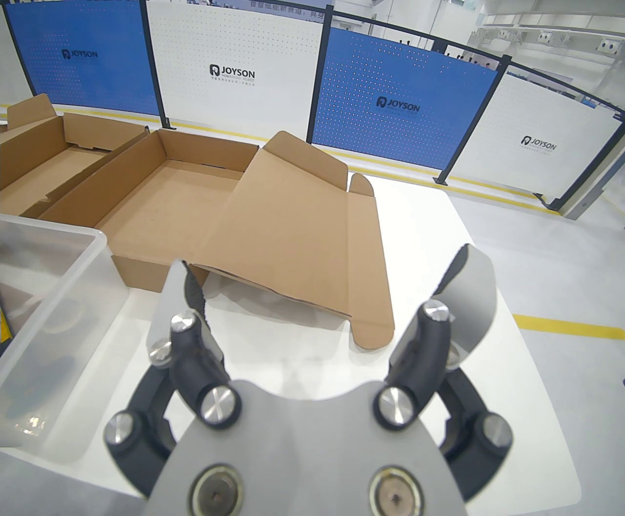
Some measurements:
More than 0.2 m between the camera and the bench seen at (430, 230)?
[A] No
[B] Yes

[B] Yes

In this image, which is closer: the spot at pixel (466, 183) or the spot at pixel (567, 265)?
[A] the spot at pixel (567, 265)
[B] the spot at pixel (466, 183)

[A] the spot at pixel (567, 265)

For this photo, is the spot at pixel (523, 264) or the spot at pixel (242, 96) closer to the camera?
[A] the spot at pixel (523, 264)
[B] the spot at pixel (242, 96)

[A] the spot at pixel (523, 264)

Find the distance between the spot at pixel (194, 214) and the camera.
[A] 1.06 m
[B] 0.40 m
[C] 1.73 m
[D] 0.65 m

[B] 0.40 m

i need the depth for the spot at pixel (108, 164)
[A] 0.03 m
[B] 0.07 m
[C] 0.16 m
[D] 0.36 m

[D] 0.36 m

Please tell me the depth of the spot at pixel (506, 234) as seen from the camera.
[A] 1.90 m
[B] 0.91 m
[C] 3.93 m
[D] 8.15 m

[A] 1.90 m

